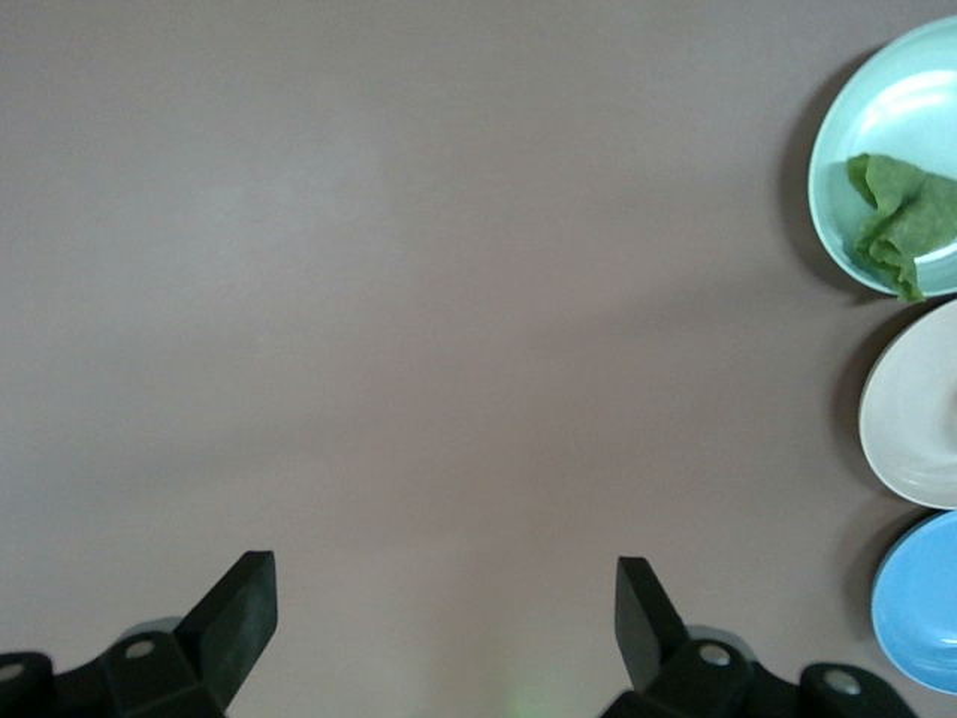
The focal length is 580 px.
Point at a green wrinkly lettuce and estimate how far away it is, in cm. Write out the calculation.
Pixel: (912, 223)
Edges: (901, 160), (901, 298)
Size in pixels = 298 - 160 = 138 px
Physical size ~ 10.8 cm
Depth = focal length * physical size / size in pixels = 580 * 10.8 / 138 = 45.4 cm
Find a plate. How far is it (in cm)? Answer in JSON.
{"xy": [915, 587], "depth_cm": 55.9}
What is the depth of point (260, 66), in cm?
45.4
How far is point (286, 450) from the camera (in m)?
0.547
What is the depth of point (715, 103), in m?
0.452
